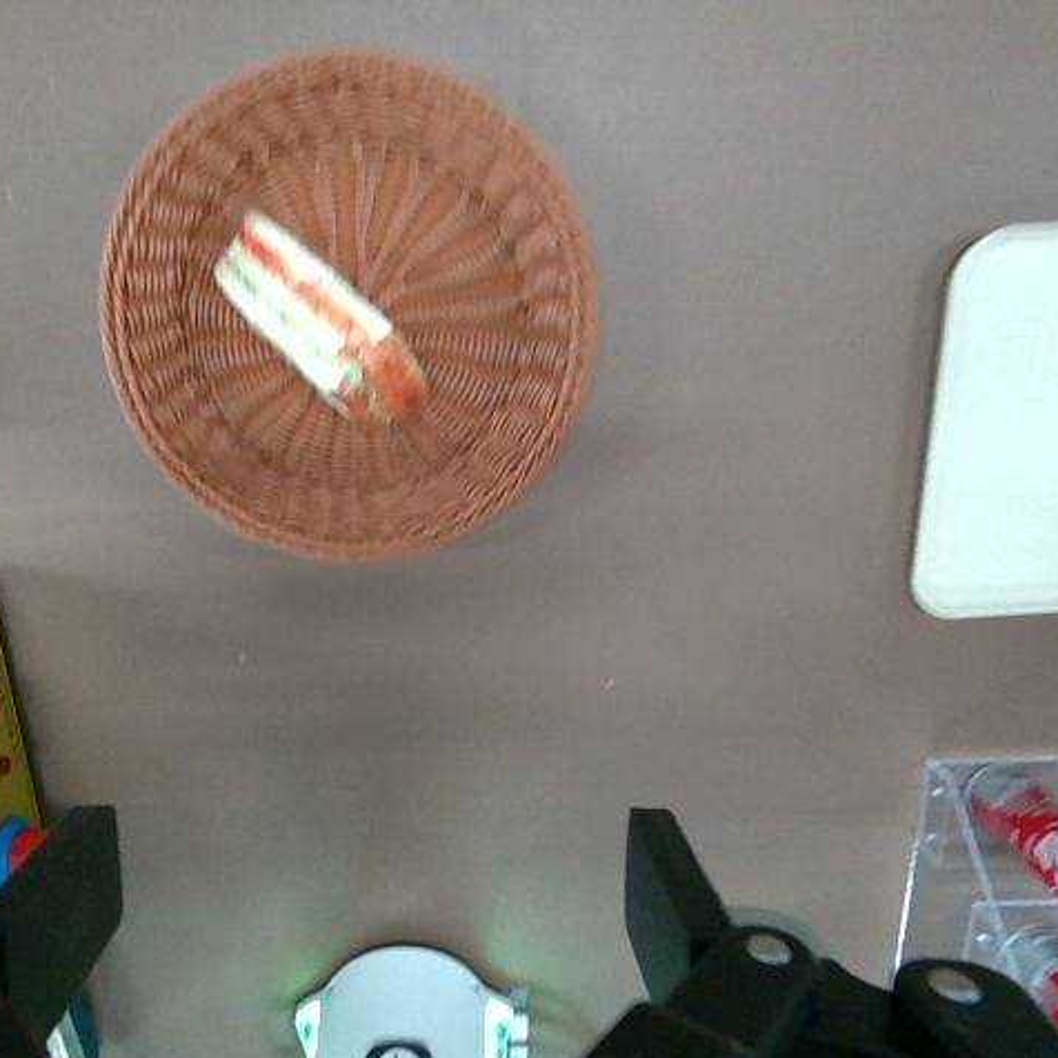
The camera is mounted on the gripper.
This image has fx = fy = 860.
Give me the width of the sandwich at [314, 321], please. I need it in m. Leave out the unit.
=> 0.052
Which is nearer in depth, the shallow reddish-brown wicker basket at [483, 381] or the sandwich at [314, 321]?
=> sandwich
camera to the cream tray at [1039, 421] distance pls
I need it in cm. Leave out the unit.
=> 58.2
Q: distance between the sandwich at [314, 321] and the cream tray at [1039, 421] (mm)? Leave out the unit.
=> 490
